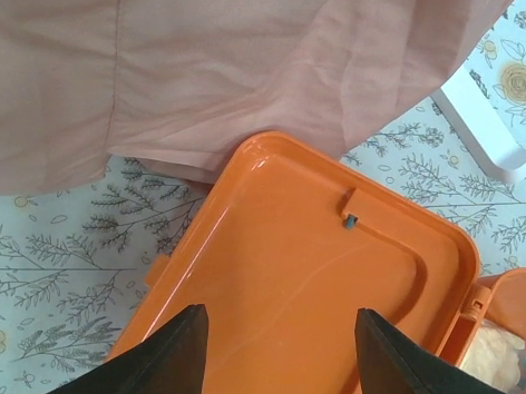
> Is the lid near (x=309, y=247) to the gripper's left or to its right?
The side of the gripper that the lid near (x=309, y=247) is on is the right.
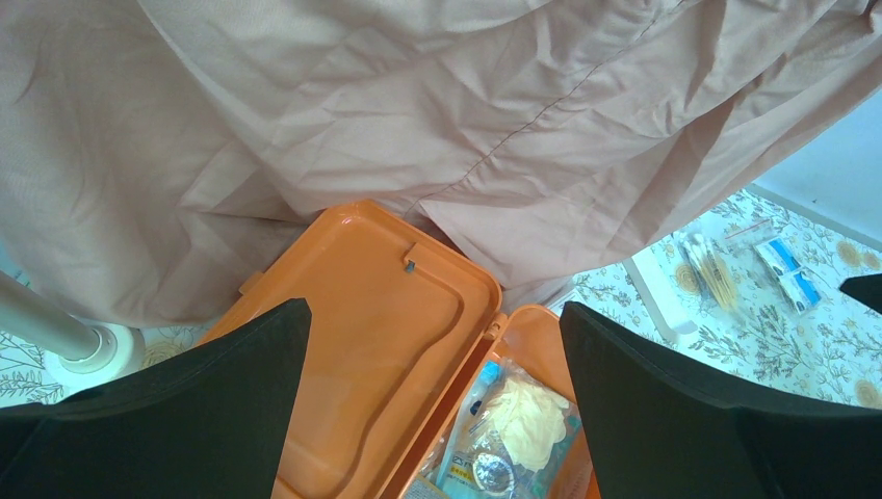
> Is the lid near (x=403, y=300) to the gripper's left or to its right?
The side of the gripper that the lid near (x=403, y=300) is on is the left.
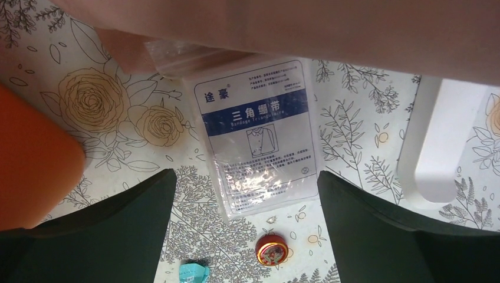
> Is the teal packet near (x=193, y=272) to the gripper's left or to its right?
The side of the gripper that the teal packet near (x=193, y=272) is on is the left.
